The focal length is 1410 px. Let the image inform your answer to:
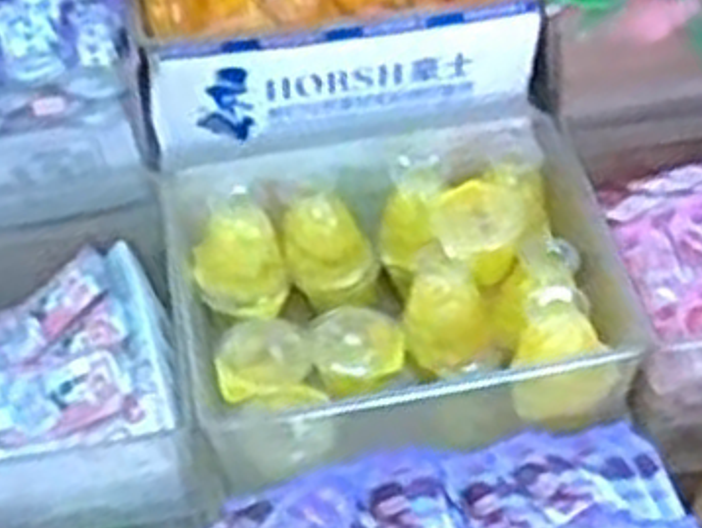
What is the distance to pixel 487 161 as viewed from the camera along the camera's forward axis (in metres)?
1.051

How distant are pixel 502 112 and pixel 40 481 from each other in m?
0.441

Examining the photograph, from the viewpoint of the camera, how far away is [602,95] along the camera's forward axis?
3.630 ft

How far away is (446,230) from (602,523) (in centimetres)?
25.2

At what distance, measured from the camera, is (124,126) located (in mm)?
1032

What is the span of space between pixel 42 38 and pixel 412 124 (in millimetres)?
285

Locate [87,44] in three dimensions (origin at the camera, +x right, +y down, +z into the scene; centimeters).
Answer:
(-18.7, -15.6, 100.6)

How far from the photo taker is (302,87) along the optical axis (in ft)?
3.488

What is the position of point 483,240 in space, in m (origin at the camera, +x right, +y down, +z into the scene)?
(0.095, -0.017, 1.012)

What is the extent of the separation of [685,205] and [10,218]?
509mm

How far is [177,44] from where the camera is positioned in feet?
3.343

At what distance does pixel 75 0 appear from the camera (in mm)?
1040

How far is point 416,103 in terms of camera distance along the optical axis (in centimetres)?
107.9

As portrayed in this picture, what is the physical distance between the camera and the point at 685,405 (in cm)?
98.5

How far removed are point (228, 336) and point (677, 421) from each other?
12.85 inches

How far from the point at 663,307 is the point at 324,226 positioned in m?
0.257

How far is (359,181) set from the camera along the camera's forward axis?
1059 mm

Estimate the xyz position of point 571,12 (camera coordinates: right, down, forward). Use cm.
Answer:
(16.6, -18.9, 106.0)
